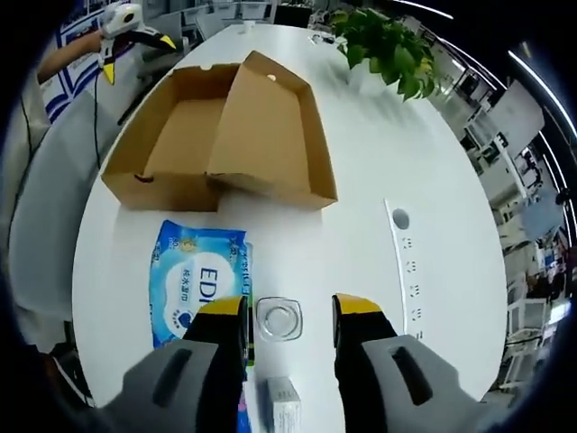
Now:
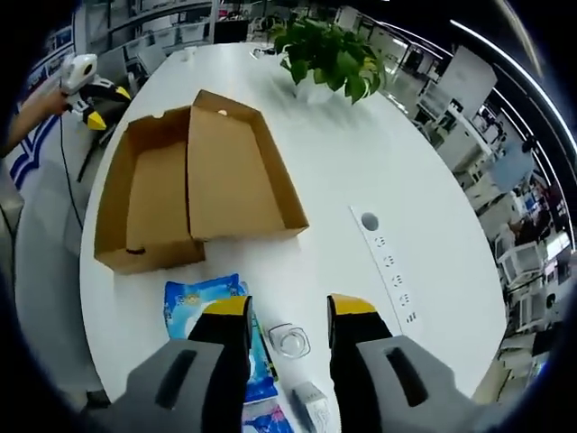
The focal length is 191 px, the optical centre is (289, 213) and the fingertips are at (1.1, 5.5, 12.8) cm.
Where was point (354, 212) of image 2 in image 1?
[387, 205]
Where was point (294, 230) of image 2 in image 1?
[319, 199]
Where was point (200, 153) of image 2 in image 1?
[239, 103]
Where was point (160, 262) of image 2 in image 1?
[168, 200]
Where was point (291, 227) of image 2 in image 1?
[317, 193]
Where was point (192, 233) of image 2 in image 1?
[208, 169]
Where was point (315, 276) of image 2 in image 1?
[329, 258]
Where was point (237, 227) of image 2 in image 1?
[259, 172]
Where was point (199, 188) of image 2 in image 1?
[229, 131]
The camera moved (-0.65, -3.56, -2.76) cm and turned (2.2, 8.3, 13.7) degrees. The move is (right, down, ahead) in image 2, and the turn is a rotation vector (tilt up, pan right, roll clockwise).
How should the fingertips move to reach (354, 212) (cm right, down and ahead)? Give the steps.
In image 1: (387, 205)
Lens distortion: too large to triangulate
Depth ≈ 35.6 cm
Right of the camera ≈ 12.7 cm
Down from the camera ≈ -0.2 cm
From the fingertips = (right, down, depth) − fingertips = (12.7, -0.2, 35.6) − (1.1, 5.5, 12.8) = (11.6, -5.7, 22.8) cm
Between the fingers? no
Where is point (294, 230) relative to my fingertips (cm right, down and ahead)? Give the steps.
In image 1: (319, 199)
Lens distortion: small
Corrected for the turn = (319, 199) rotated by (-2.2, -8.3, -13.7) degrees = (288, 203)
Parallax in y = 203 − 230 = -27 px
Pixels from centre = 203 − 213 = -10 px
Depth = (focal length × move down − pixels from centre × move ahead) / parallax = (191 × (-3.56) − (-10) × (-2.76)) / (-27) = (-679.96 − 27.6) / (-27) = -707.56 / (-27) = 26.2 cm
Right of the camera = (x − centre x) × depth / focal length = (294 − 289) × 26.2 / 191 = 0.7 cm
Down from the camera = (y − centre y) × depth / focal length = (230 − 213) × 26.2 / 191 = 2.3 cm
From the fingertips = (right, down, depth) − fingertips = (0.7, 2.3, 26.2) − (1.1, 5.5, 12.8) = (-0.4, -3.2, 13.4) cm
Between the fingers? no
